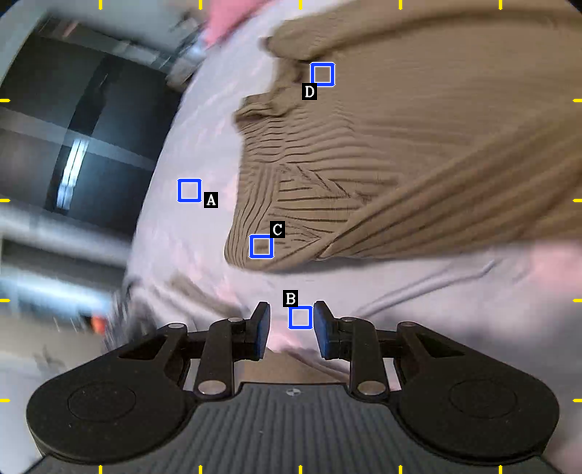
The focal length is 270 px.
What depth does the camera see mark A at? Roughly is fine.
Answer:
~69 cm
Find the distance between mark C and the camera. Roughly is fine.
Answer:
~32 cm
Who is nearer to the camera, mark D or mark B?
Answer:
mark B
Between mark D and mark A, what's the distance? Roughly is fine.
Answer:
~49 cm
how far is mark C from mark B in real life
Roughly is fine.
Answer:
~10 cm
